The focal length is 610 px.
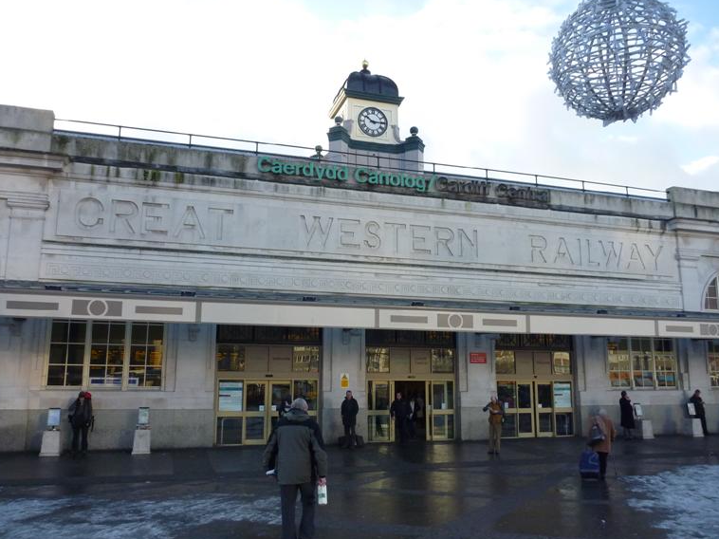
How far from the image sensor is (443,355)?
2021cm

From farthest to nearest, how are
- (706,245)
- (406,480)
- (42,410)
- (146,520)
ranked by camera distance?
(706,245), (42,410), (406,480), (146,520)

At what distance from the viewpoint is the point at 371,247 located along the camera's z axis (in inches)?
764

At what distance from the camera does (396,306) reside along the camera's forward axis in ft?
56.0

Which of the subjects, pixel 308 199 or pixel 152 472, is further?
pixel 308 199

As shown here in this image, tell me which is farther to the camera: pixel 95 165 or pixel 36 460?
pixel 95 165

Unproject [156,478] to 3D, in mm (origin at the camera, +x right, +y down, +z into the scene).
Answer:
(-4236, 4356, 12617)

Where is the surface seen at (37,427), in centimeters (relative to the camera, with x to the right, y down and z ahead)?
(-844, 414, 1591)

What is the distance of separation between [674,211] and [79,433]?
21.8 metres

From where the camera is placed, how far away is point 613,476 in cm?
1287

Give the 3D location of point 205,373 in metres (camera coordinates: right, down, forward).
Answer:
(-4.45, 3.00, 17.53)

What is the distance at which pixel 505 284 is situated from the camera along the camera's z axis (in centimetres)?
2061

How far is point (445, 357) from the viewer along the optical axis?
2024 centimetres

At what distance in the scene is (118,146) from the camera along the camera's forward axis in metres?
17.8

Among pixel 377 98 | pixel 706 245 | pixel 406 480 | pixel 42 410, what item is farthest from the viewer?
pixel 377 98

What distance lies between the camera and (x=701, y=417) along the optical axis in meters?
21.3

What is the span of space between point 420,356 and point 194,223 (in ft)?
27.3

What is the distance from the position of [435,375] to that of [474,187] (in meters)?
6.62

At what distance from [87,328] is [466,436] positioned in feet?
39.2

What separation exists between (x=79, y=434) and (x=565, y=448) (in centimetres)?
1355

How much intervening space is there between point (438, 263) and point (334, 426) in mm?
6208

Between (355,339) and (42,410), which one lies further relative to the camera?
(355,339)

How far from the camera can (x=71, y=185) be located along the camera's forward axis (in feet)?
56.3
